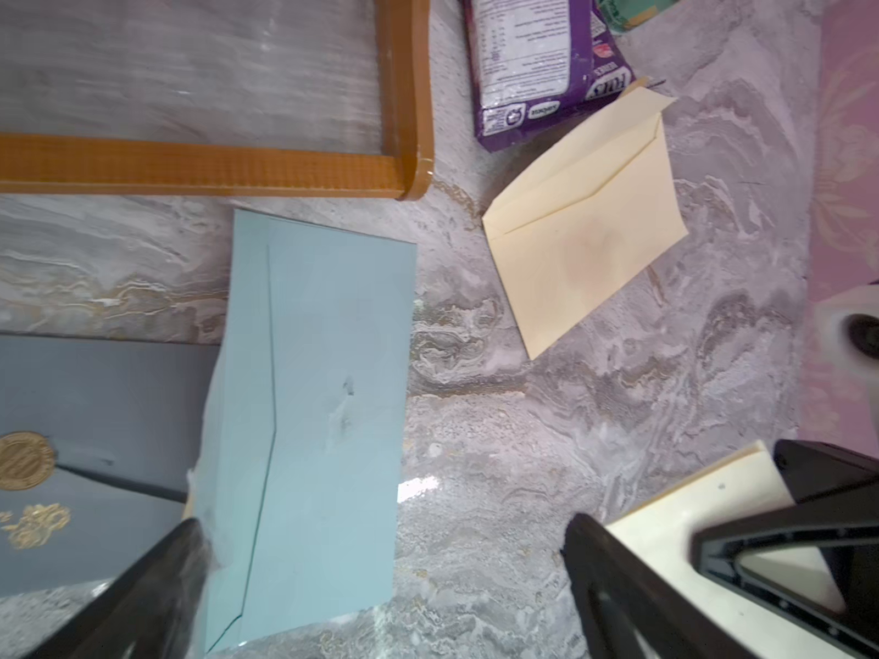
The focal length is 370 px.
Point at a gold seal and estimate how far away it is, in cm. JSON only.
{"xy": [20, 456], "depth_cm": 16.3}
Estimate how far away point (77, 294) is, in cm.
17.0
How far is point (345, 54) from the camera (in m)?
0.210
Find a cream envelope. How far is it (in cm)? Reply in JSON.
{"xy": [584, 221], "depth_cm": 30.1}
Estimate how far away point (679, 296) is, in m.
0.365
